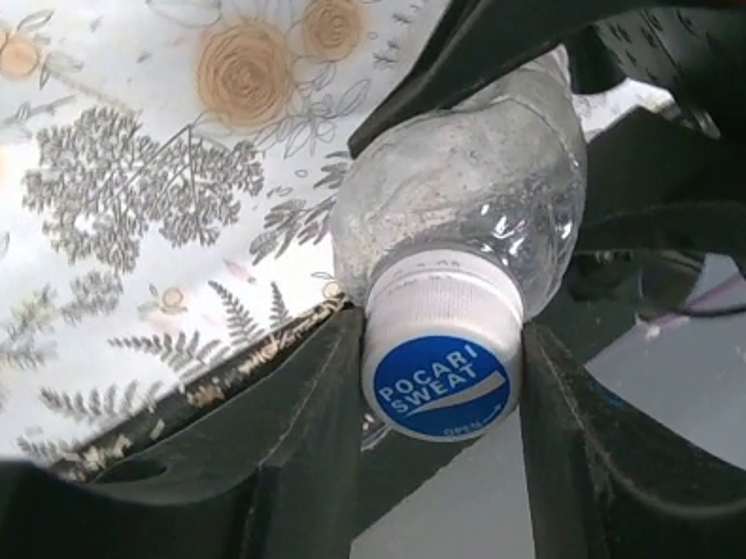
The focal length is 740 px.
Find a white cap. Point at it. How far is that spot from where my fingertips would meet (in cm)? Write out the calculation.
Where the fingertips would meet: at (444, 338), depth ~ 14.9 cm
White cap: at (442, 308), depth ~ 13.1 cm
Forward = object depth - fingertip depth = 13.1 - 14.9 = -1.8 cm
Right of the fingertips ~ 0.0 cm
Down from the fingertips ~ -0.7 cm
Distance = sqrt(forward**2 + right**2 + down**2) = sqrt((-1.8)**2 + 0.0**2 + (-0.7)**2) = 1.9 cm
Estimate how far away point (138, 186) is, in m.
0.268
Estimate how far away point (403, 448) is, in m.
0.403
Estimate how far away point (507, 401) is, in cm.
13.4
